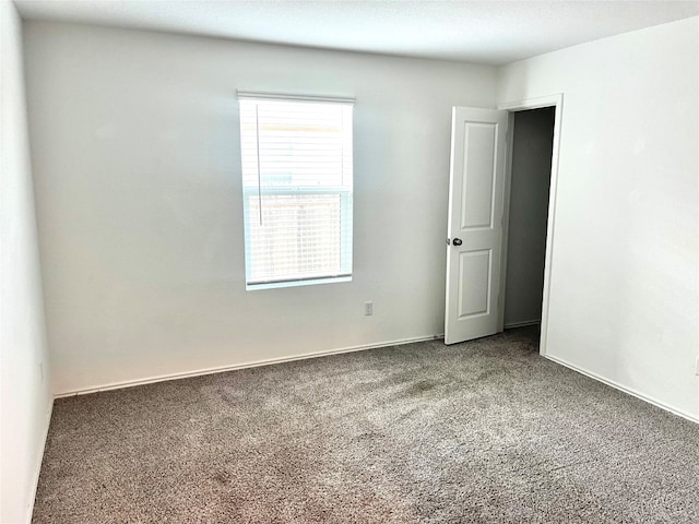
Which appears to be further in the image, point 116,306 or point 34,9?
point 116,306

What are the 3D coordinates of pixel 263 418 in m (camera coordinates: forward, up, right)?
(3.02, -0.95, -0.52)

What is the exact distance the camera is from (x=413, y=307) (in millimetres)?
4363

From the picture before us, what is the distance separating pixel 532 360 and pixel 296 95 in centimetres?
274

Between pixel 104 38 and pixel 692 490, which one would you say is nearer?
pixel 692 490

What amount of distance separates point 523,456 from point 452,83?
296 centimetres

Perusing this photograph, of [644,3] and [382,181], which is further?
[382,181]

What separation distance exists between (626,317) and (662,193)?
0.85m

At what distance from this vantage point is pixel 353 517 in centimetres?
214

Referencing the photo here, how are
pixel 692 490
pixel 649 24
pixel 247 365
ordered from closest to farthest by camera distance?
1. pixel 692 490
2. pixel 649 24
3. pixel 247 365

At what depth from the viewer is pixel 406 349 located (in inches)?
165

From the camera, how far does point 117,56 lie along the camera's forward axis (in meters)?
3.16

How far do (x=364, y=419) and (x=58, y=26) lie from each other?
3005mm

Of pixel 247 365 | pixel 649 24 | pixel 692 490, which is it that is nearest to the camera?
pixel 692 490

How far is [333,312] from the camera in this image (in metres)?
4.05

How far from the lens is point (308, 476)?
2.43 meters

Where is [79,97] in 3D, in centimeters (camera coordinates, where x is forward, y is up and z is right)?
(311, 102, -168)

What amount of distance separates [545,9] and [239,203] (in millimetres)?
2272

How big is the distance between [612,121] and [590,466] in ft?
7.39

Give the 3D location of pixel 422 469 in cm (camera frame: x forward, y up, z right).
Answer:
(249, -104, 36)

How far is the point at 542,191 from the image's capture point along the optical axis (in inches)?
189

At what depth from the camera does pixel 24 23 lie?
2938 millimetres

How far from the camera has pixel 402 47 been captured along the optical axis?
3.63m
